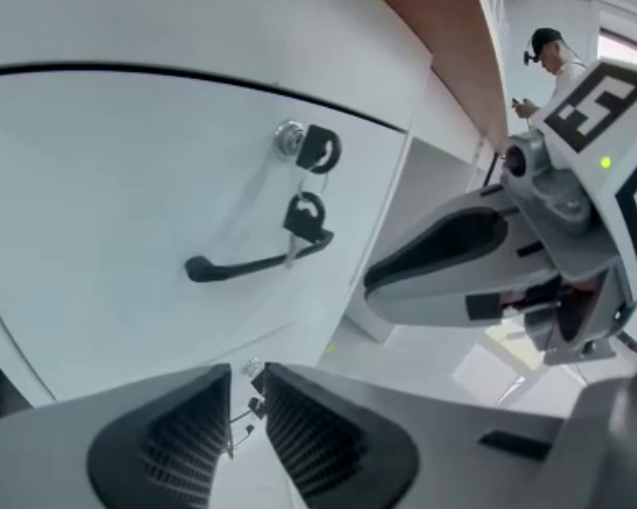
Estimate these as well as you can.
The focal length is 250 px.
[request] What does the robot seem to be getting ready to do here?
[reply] It seems to be getting ready to open or close a piece of white furniture.
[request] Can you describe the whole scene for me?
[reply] A gripper with dark ridged pads is close to a white cabinet that has a dark handle and keys hanging from its lock. Another robotic gripper with a black-and-white patterned marker is on the right. In the background, a person in a black cap and a white top is looking down at something in their hands.
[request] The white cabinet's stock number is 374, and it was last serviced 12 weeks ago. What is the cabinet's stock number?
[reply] The cabinet's stock number is 374.
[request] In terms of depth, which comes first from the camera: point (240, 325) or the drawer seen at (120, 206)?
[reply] the drawer seen at (120, 206)
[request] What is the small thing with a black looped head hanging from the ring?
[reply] A key.
